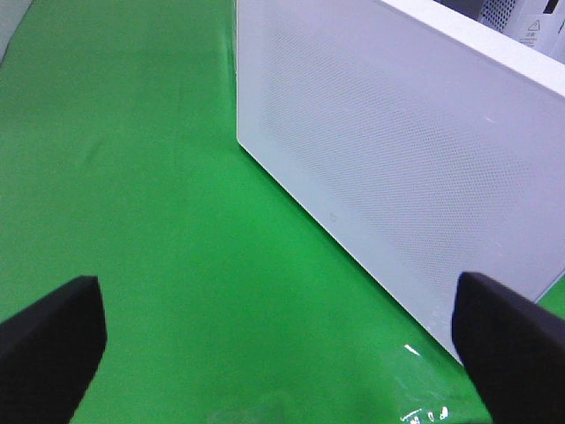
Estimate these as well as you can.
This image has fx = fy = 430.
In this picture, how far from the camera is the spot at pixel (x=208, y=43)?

73.1cm

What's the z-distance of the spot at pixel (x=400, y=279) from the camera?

39.3cm

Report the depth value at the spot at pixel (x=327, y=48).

34.3cm

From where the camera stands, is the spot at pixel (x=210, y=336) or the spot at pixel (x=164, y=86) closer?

the spot at pixel (x=210, y=336)

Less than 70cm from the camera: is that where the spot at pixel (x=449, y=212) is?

yes

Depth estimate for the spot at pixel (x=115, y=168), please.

52.6cm

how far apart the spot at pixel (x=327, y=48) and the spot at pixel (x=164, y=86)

36.8cm

